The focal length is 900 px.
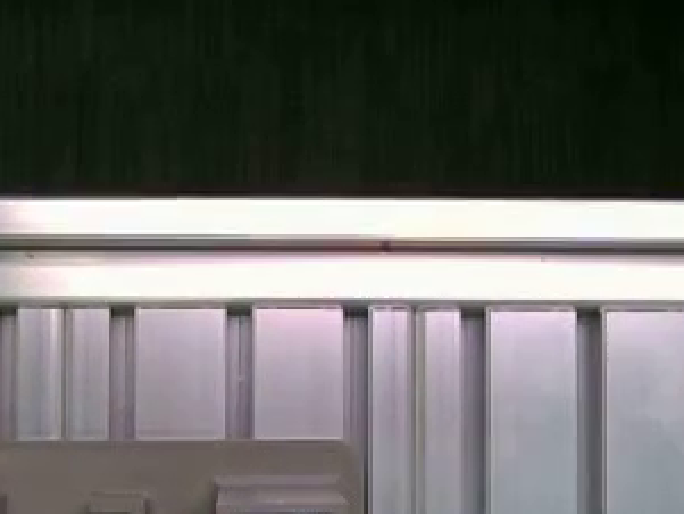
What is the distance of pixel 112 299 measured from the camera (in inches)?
11.71

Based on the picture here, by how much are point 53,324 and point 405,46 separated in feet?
3.118

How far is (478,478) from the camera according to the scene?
12.07 inches

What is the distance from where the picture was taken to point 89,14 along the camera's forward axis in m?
1.149

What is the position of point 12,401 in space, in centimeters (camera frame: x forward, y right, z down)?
(29.0, -11.1, 4.8)

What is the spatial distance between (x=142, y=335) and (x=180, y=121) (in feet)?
2.894

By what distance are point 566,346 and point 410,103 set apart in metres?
0.891

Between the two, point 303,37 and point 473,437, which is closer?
point 473,437

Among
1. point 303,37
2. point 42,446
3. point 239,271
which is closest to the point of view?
point 42,446

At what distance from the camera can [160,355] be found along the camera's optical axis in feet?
0.976

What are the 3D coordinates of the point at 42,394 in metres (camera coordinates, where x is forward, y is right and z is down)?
(0.291, -0.101, 0.046)

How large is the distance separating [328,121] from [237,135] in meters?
0.116

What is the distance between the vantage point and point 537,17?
1205 mm

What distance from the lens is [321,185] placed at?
3.789 feet

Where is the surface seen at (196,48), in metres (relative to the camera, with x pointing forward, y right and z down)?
(1.158, -0.187, -0.263)

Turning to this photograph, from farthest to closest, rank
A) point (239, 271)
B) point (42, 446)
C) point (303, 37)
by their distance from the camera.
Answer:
point (303, 37)
point (239, 271)
point (42, 446)

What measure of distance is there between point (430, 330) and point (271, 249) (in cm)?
6.1

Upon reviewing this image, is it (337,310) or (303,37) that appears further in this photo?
(303,37)

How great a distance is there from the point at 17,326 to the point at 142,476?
0.218 feet

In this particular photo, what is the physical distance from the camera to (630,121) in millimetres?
1203

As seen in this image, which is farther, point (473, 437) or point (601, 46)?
point (601, 46)

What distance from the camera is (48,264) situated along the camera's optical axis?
0.973 feet

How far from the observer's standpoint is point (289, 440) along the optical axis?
29.4 centimetres
